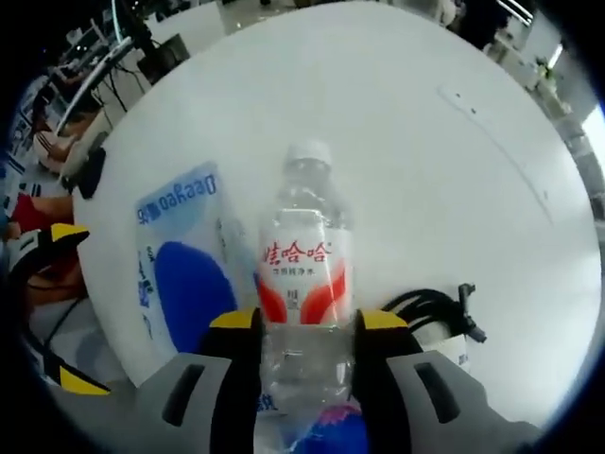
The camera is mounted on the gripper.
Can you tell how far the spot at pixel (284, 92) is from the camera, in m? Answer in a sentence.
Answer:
The depth of the spot at pixel (284, 92) is 0.197 m.
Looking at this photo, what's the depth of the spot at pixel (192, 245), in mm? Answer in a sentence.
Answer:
The spot at pixel (192, 245) lies at roughly 141 mm from the camera.
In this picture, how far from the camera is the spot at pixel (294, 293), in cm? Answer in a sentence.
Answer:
The camera is separated from the spot at pixel (294, 293) by 9.1 cm.
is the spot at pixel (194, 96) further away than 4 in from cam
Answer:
Yes
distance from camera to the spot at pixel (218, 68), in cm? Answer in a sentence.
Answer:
The spot at pixel (218, 68) is at a depth of 23.1 cm.
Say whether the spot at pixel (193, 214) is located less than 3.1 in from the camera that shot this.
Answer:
No
